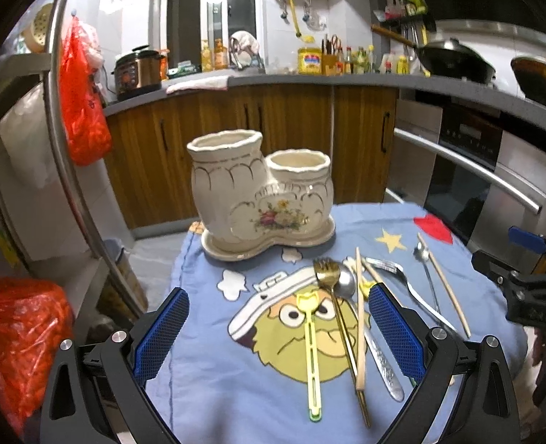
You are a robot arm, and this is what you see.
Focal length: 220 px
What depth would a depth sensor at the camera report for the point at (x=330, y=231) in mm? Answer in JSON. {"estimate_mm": 296}
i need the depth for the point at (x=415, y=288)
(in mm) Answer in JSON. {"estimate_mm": 224}
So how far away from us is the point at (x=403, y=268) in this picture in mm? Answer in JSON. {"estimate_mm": 253}
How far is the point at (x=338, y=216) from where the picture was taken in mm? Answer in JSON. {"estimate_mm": 355}
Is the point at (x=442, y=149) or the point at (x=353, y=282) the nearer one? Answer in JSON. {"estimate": "point at (x=353, y=282)"}
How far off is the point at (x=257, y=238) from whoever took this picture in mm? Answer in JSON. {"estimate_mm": 271}
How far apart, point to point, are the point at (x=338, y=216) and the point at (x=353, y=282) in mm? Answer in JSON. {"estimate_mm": 143}
